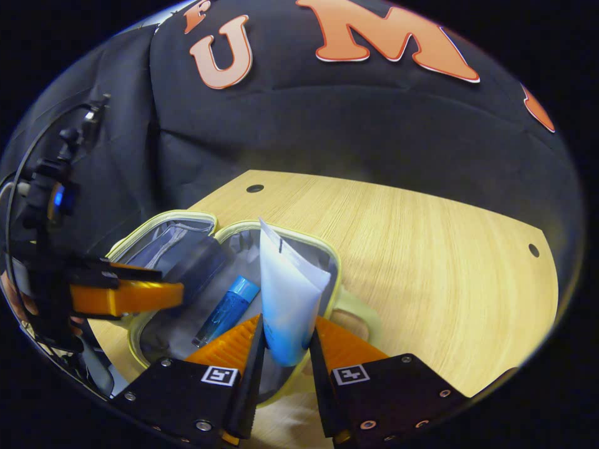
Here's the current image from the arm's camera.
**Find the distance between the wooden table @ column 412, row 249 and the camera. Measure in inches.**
Approximately 13 in.

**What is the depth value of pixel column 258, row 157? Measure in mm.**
Approximately 647 mm.

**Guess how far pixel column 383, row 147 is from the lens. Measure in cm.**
Close to 44 cm.

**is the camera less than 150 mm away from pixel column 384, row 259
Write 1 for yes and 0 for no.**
0

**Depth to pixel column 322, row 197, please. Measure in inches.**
Depth: 21 in.

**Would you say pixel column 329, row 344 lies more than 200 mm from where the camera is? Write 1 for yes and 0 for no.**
0

